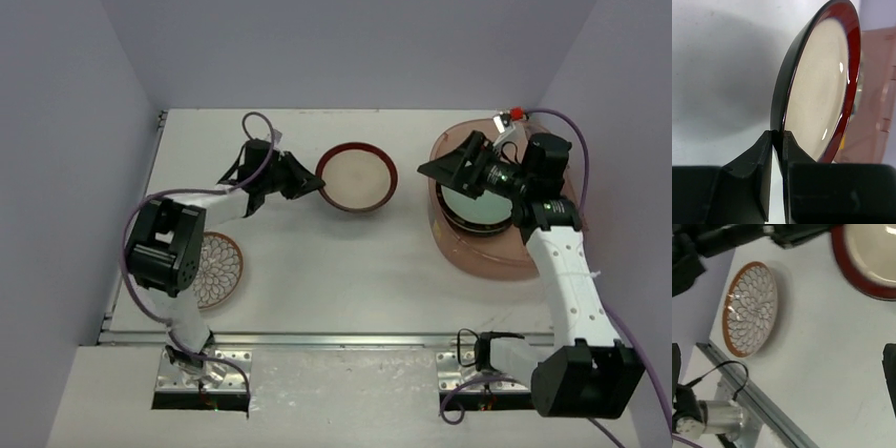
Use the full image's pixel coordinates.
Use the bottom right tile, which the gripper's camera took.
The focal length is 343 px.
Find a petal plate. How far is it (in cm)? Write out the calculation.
Location: (750, 308)
Opposite edges: (742, 357), (758, 262)
Span in the image = sqrt((758 - 742)^2 + (357 - 262)^2) = 96 px
Real span ≈ 20.0 cm
Depth = focal length * real span / span in the image = 343 * 20.0 / 96 = 71.5 cm
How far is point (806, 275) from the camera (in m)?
0.627
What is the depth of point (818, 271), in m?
0.602
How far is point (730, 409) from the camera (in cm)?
68.6
